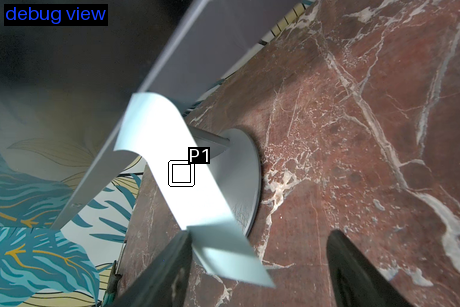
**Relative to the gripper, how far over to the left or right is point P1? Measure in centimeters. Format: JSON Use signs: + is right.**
{"right_cm": -3.1}

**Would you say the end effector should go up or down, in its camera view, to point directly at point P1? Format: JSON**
{"estimate": "up"}

